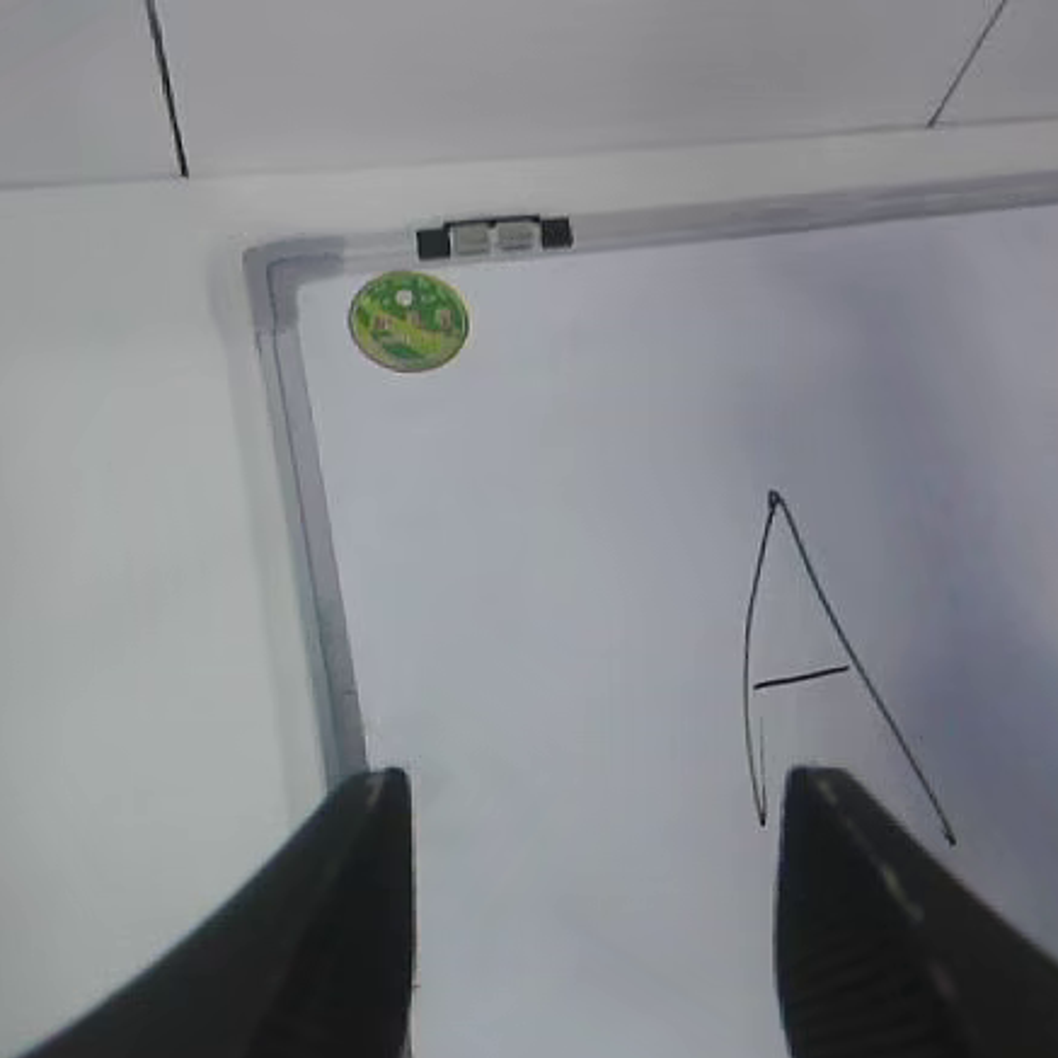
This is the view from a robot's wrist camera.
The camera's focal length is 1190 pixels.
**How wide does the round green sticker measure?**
approximately 5.5 centimetres

